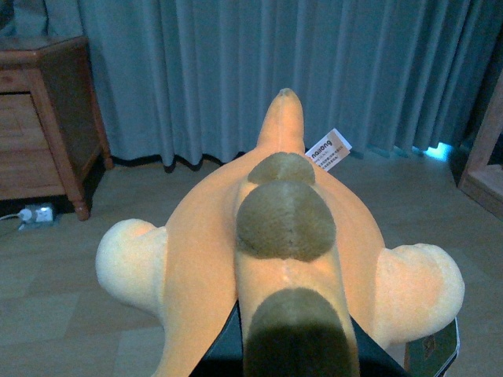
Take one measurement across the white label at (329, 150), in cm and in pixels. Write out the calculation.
Actual span ~ 1.9 cm
Opposite edges: (320, 141), (339, 161)
Span in pixels = sqrt((339 - 320)**2 + (161 - 141)**2) = 28 px
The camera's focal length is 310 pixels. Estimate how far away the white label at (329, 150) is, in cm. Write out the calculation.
Depth = focal length * actual span / span in pixels = 310 * 1.9 / 28 = 21.0 cm
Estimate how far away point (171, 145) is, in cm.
125.2
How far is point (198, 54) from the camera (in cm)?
111.4
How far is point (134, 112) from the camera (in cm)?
118.1
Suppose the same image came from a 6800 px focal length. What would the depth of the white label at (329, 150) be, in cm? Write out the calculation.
Depth = focal length * actual span / span in pixels = 6800 * 1.9 / 28 = 461.4 cm
